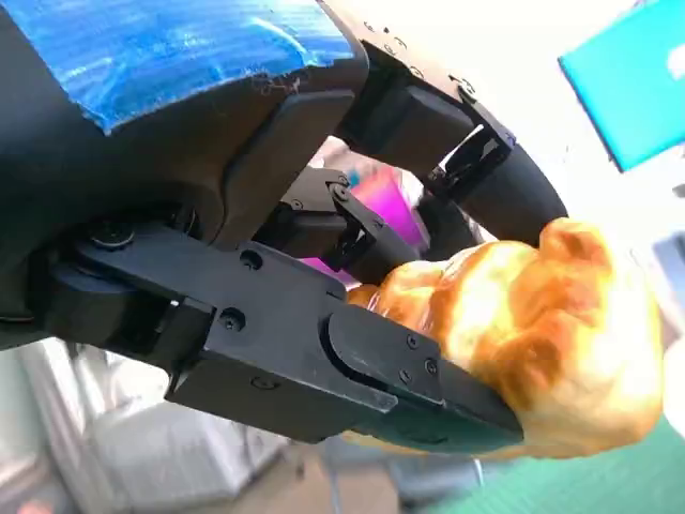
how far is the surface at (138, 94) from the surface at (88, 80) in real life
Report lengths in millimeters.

6 mm

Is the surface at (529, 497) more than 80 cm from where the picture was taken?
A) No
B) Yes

A)

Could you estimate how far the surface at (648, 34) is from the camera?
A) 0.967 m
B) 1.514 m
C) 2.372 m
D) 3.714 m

A)

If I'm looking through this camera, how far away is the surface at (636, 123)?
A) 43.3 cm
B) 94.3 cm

B)

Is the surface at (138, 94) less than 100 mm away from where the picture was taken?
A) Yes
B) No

A)

